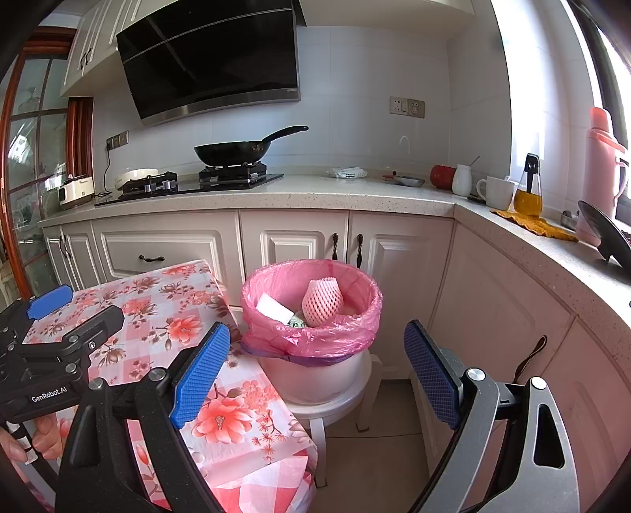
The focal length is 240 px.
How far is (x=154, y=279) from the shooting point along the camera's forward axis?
0.560 m

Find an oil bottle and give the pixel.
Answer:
[527,193]

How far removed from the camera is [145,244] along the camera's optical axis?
694 millimetres

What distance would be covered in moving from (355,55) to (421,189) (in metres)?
0.758

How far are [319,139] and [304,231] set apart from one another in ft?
2.075

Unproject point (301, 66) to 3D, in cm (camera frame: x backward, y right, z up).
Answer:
(-88.5, -7.7, 92.2)

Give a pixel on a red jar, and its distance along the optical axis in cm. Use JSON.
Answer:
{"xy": [441, 176], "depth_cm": 81.7}

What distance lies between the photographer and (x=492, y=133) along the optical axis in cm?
60.3

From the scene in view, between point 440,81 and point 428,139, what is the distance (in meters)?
0.338

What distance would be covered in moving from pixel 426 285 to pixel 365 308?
318mm

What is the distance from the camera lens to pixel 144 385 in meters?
0.062

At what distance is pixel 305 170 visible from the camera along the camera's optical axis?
3.608ft

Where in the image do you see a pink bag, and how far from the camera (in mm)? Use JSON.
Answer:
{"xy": [315, 339], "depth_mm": 315}

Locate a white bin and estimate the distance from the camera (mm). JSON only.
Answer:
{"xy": [315, 379], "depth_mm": 370}

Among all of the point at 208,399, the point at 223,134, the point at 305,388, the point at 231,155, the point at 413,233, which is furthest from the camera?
the point at 223,134

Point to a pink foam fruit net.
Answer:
(322, 302)

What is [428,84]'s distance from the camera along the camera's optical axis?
860 mm

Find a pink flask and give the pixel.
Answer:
(601, 169)

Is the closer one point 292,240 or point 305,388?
point 305,388

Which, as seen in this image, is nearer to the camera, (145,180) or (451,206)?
(451,206)

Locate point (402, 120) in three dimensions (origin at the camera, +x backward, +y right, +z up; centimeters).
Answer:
(-96.1, 40.1, 65.7)

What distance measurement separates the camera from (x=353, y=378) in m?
0.432

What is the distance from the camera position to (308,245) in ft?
2.139
